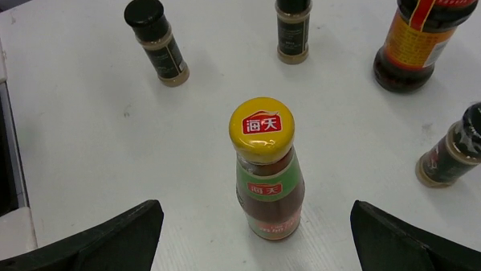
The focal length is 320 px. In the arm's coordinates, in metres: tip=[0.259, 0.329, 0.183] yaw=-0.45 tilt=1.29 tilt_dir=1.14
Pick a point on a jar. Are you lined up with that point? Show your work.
Jar: at (270, 186)
Spot straight below the gripper: (269, 259)
Offset right in the picture ≈ 0.007 m
Offset up in the picture ≈ 0.022 m
Picture right, in the arm's axes = (cos(yaw), sin(yaw)) = (cos(-0.45), sin(-0.45)) = (0.900, -0.435)
Picture up, in the arm's axes = (-sin(yaw), cos(yaw)) = (0.435, 0.900)
Move = offset right × picture right + offset up × picture up = 0.007 × (0.900, -0.435) + 0.022 × (0.435, 0.900) = (0.016, 0.017) m
Target = tip + move = (0.259, 0.329) + (0.016, 0.017) = (0.275, 0.346) m
Length of the move = √(0.016² + 0.017²) = 0.023 m
Lined up (within 0.02 m)? 0.023 ≥ 0.02, so no
